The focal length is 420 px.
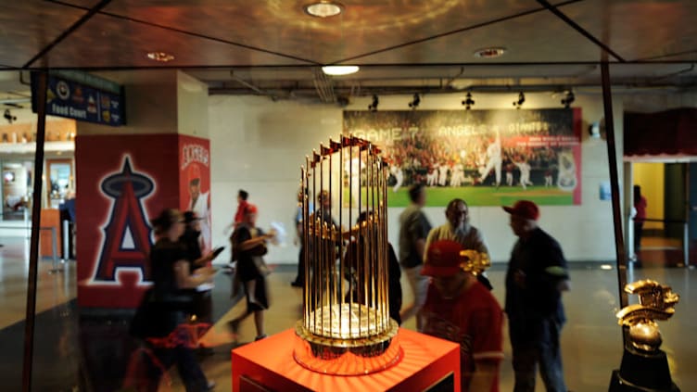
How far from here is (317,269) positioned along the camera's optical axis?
1.70 meters

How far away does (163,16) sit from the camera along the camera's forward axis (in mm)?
1605

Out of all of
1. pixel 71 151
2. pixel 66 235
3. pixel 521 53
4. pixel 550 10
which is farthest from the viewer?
pixel 66 235

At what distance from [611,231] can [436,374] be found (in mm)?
7672

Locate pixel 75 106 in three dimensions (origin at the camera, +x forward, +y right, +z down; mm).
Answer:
(4414, -2877, -948)

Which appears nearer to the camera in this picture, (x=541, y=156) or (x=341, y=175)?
(x=341, y=175)

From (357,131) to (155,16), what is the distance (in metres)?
6.24

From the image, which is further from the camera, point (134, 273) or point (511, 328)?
point (134, 273)

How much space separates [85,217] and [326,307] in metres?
4.72

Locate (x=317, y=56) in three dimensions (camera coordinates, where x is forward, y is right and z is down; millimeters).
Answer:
(2262, -168, -751)

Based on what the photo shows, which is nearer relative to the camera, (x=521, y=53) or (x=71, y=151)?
(x=521, y=53)

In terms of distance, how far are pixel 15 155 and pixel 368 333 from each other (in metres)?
4.95

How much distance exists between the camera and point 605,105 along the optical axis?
8.04 feet

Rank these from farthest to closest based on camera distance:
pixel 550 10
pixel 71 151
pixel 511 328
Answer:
pixel 71 151
pixel 511 328
pixel 550 10

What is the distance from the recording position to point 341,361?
1539 mm

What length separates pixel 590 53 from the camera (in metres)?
2.21

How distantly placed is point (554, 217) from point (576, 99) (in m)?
2.24

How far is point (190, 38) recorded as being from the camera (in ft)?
6.28

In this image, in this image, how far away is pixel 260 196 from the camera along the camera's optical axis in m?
7.80

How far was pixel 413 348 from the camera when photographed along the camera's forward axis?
1.79 meters

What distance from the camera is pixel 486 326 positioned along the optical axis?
8.08ft

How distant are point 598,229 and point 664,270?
1.18 metres

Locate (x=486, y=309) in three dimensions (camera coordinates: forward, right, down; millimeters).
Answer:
(2445, 804, 666)
